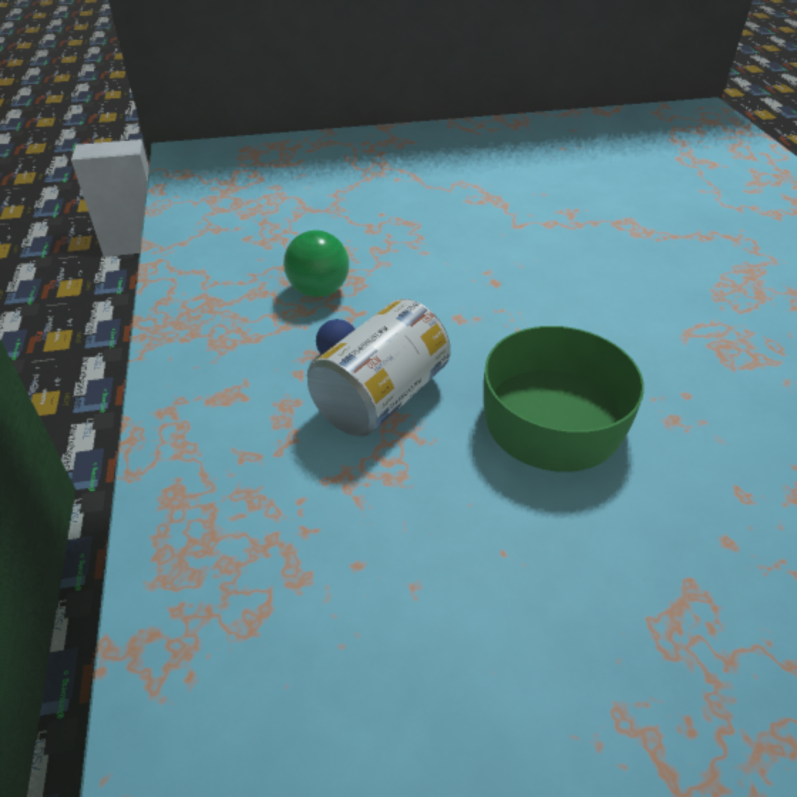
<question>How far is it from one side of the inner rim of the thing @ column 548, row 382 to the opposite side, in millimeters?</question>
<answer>123</answer>
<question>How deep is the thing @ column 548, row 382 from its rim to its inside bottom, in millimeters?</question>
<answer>47</answer>
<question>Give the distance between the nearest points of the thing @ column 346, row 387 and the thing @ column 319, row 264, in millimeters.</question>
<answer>85</answer>
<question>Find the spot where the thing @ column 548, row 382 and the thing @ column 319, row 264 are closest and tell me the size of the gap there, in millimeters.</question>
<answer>189</answer>
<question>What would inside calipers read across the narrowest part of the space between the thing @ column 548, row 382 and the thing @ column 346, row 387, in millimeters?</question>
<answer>35</answer>
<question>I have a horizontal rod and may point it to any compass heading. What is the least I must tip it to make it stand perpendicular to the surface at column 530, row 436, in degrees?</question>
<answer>2</answer>
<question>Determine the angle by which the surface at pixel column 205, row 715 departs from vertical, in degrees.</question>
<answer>90</answer>
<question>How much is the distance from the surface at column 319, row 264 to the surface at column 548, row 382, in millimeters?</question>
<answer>246</answer>
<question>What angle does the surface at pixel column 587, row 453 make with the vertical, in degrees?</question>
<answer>6</answer>
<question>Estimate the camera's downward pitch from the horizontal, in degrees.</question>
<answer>44</answer>
